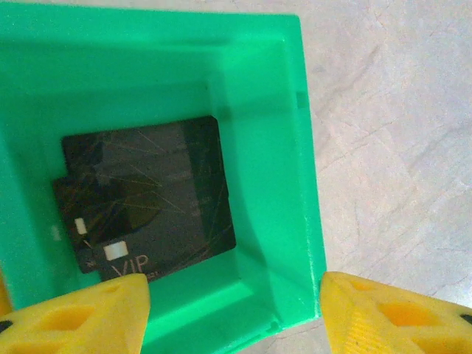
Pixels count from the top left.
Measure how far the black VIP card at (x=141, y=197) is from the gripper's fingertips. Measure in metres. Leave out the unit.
0.091
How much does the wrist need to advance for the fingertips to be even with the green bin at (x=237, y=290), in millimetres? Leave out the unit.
74
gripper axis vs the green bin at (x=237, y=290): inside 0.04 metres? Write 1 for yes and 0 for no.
0
